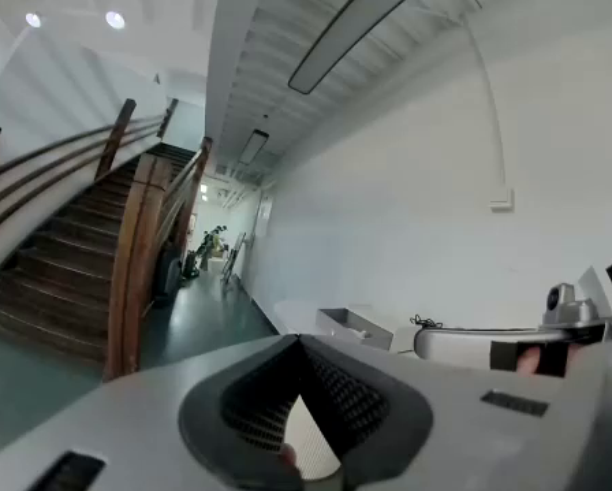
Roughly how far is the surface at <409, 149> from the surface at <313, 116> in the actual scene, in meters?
~1.663 m.
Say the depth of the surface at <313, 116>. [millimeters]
~2295 mm.
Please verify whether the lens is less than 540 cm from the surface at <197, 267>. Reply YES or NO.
YES.
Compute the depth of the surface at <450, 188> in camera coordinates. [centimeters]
~83.9 cm.
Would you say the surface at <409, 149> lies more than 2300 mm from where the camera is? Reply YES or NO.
NO.
